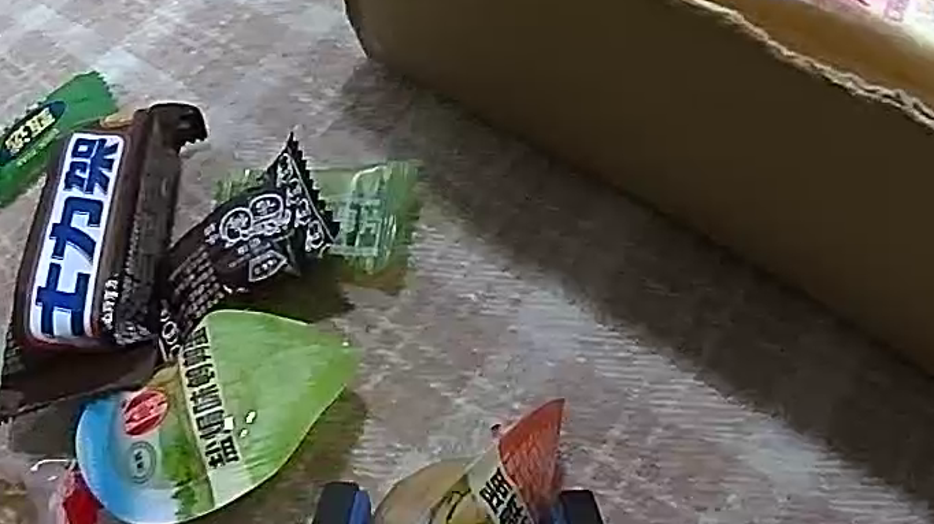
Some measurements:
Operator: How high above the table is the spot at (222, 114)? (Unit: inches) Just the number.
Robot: 0.0
